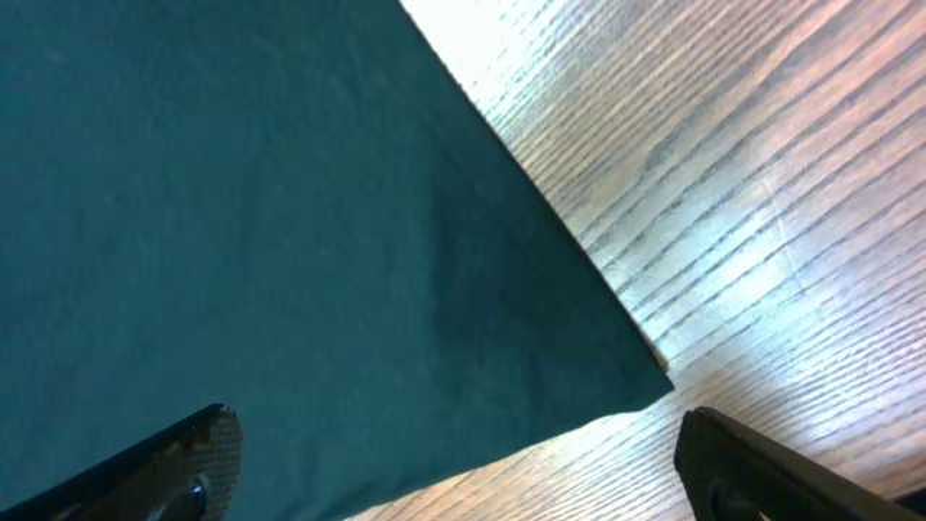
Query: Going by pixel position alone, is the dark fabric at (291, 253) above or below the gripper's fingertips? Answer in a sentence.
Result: In the frame, the dark fabric at (291, 253) is above the gripper's fingertips.
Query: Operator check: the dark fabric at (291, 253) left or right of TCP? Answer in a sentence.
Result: In the photo, the dark fabric is found to the left of the gripper.
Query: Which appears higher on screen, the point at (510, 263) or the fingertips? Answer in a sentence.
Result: In the photo, the point at (510, 263) appears higher than the fingertips.
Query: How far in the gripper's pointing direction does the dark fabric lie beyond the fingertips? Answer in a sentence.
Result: The approach-axis offset between the TCP and the dark fabric is 124 mm.
